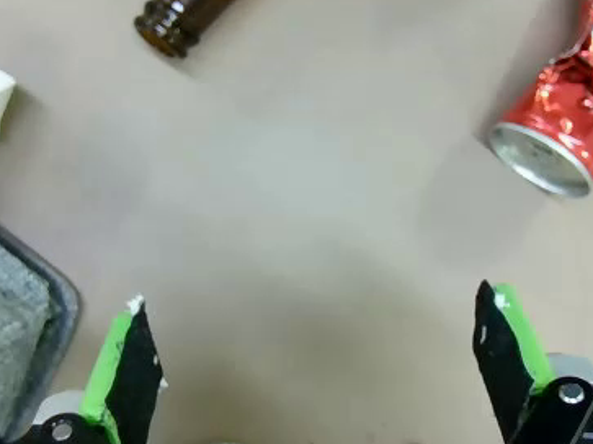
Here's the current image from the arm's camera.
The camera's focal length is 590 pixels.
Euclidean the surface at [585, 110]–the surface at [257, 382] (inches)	7.1
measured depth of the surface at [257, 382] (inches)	9.9
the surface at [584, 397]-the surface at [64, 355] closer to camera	surface at [584, 397]
